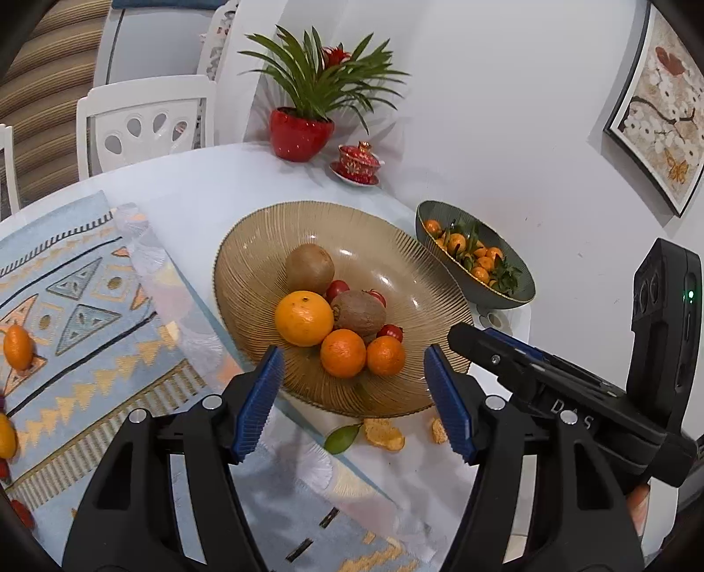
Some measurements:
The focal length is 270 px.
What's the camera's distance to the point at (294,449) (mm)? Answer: 183
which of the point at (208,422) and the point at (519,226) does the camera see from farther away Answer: point at (519,226)
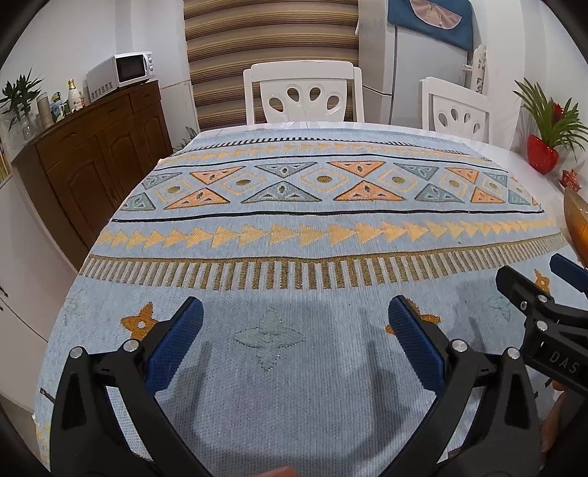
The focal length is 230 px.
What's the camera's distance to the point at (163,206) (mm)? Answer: 251
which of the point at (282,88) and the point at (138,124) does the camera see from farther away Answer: point at (138,124)
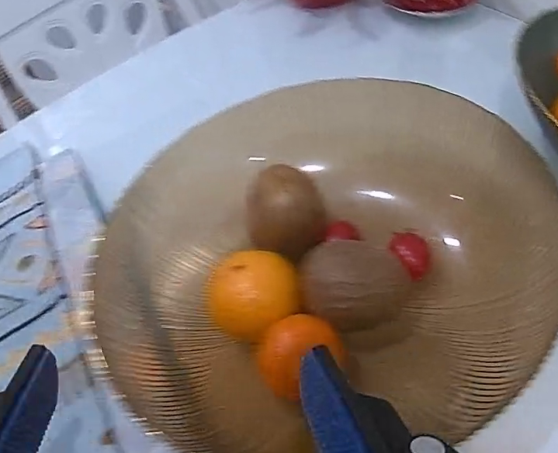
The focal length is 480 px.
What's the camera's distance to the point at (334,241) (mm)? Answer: 279
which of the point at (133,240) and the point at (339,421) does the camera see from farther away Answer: point at (133,240)
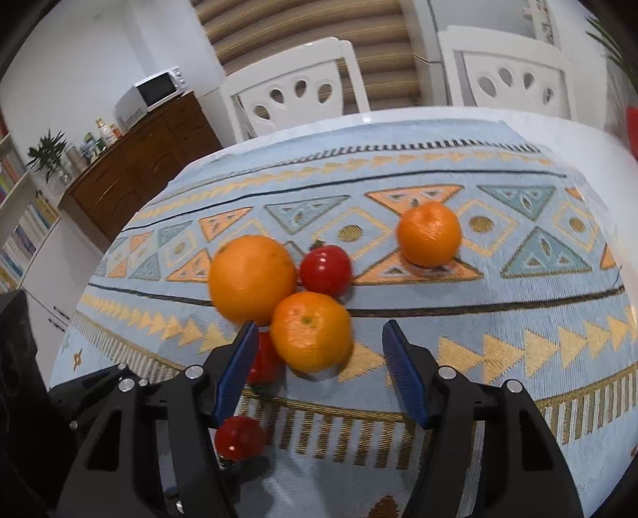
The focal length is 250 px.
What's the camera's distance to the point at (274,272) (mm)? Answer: 138
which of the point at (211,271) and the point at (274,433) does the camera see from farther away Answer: point at (211,271)
